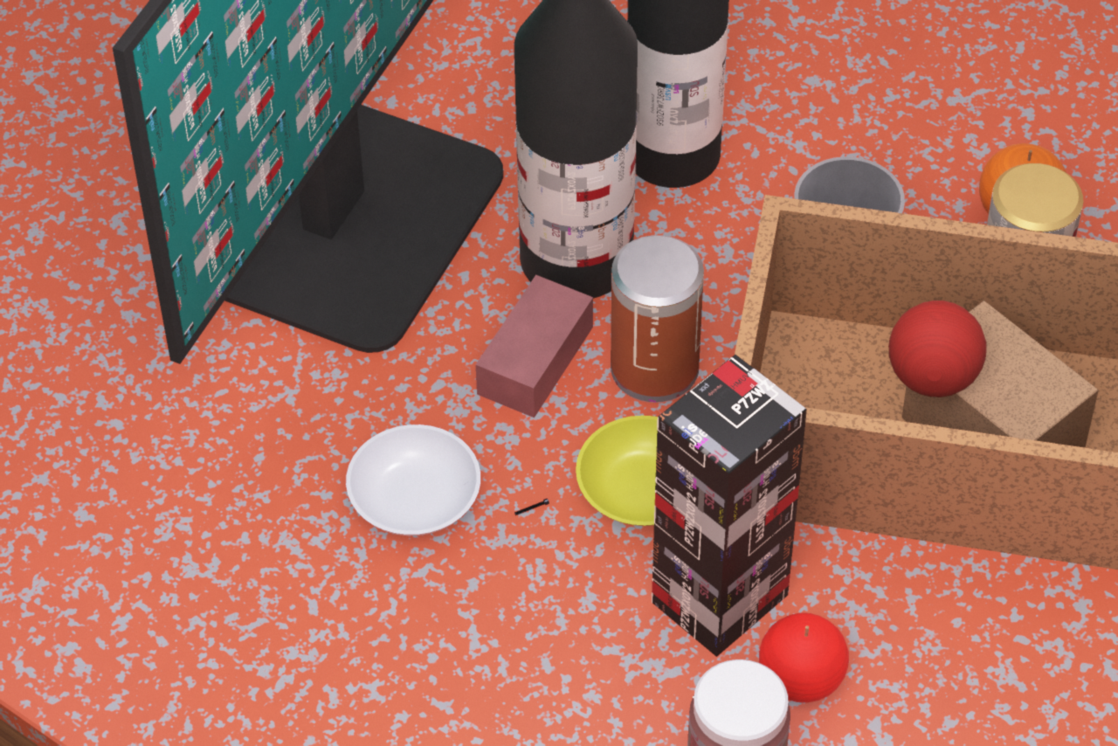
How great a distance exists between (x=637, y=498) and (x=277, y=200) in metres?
0.34

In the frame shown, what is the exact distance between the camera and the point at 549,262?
85.61 inches

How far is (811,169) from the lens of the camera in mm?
2174

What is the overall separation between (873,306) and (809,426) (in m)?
0.21

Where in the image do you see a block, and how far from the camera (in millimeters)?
(534,346), 2130 millimeters

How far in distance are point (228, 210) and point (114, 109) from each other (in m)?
0.37

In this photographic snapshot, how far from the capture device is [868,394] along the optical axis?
214.2 centimetres

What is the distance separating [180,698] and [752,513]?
0.42 meters

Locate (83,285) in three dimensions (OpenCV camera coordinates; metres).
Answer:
(-0.365, -0.067, 2.215)

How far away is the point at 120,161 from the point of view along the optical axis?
7.523 ft

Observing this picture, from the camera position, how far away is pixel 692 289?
2.05 m

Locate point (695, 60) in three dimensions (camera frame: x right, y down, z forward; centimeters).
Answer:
(10.2, -23.4, 216.1)

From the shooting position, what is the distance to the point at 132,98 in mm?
1799

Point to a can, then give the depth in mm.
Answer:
[656, 318], 2058 mm

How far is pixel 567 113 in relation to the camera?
2038 mm

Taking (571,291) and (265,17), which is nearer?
(265,17)

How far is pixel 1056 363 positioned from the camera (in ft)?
6.77

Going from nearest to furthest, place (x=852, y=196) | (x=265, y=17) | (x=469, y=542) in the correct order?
(x=265, y=17)
(x=469, y=542)
(x=852, y=196)

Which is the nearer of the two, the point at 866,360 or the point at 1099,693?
the point at 1099,693
